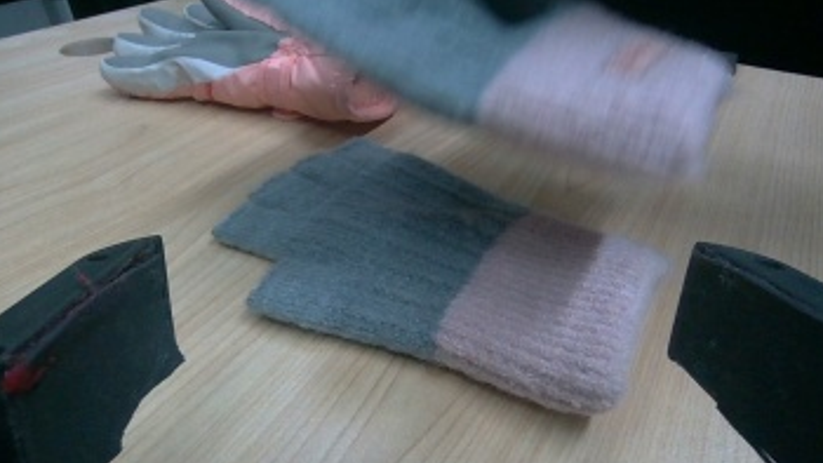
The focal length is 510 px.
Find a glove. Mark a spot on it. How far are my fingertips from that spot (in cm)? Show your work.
Where the fingertips would meet: at (417, 273), depth ≈ 11.4 cm
Glove: at (424, 271), depth ≈ 17.6 cm
Forward = object depth - fingertip depth = 17.6 - 11.4 = 6.2 cm
Right of the fingertips ≈ 0.8 cm
Down from the fingertips ≈ 0.3 cm
Straight-line distance = √(forward² + right² + down²) = √(6.2² + 0.8² + 0.3²) = 6.3 cm
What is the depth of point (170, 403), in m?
0.149
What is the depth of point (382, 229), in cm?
19.7
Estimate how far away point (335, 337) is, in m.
0.169
